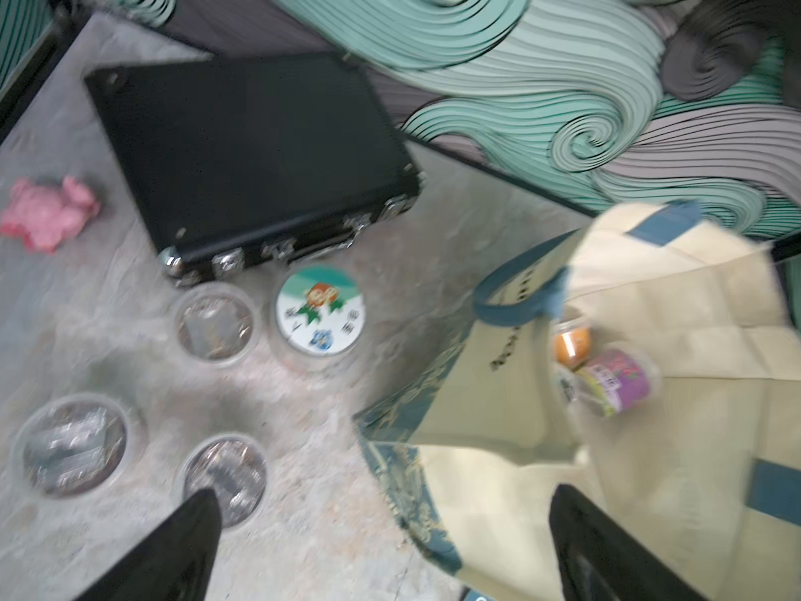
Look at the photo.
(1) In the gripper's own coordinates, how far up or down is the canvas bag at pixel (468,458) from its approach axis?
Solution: down by 94 millimeters
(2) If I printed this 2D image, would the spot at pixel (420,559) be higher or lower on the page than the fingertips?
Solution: lower
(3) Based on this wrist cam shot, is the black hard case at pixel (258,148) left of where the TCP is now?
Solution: yep
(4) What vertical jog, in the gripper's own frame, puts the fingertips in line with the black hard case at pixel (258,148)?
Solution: up by 67 millimeters
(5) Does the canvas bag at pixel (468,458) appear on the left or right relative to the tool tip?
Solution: right
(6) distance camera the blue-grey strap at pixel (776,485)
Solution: 260 millimeters
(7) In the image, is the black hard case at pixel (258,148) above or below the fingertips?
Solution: above
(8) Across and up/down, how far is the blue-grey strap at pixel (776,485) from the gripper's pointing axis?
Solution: right by 304 millimeters, then down by 145 millimeters
